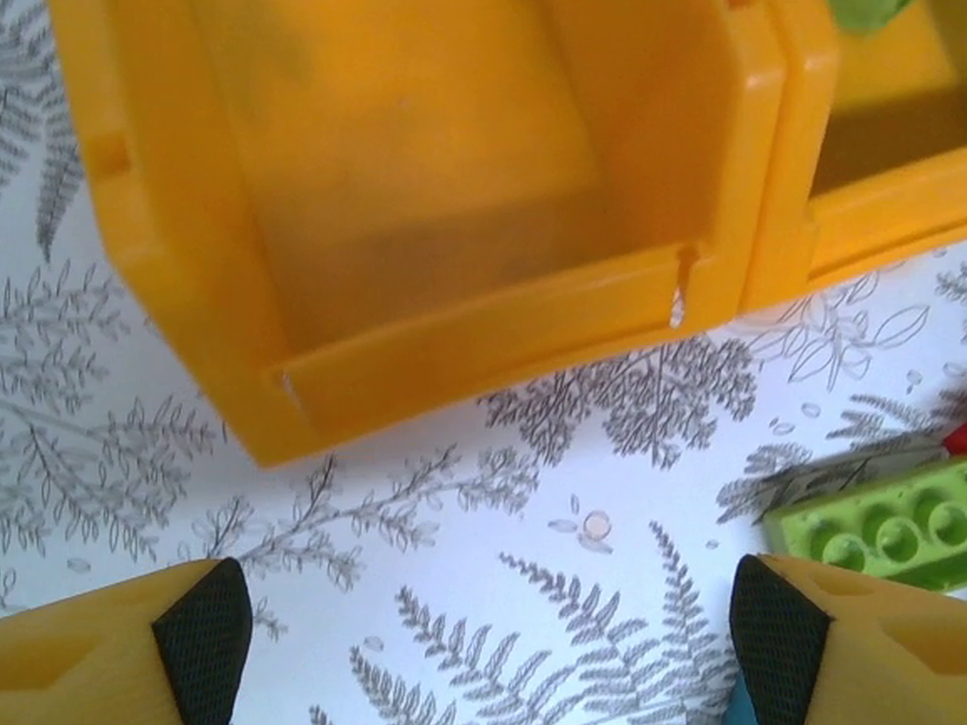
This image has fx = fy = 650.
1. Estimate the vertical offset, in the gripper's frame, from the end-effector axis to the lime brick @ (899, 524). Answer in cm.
5.0 down
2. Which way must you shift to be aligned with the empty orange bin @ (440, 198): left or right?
left
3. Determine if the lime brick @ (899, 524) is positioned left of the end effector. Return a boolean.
False
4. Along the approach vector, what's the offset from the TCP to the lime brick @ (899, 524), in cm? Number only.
7.0
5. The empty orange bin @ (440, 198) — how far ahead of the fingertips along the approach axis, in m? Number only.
0.117
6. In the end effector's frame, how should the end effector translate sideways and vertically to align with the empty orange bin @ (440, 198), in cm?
1.3 to the left; 2.9 up
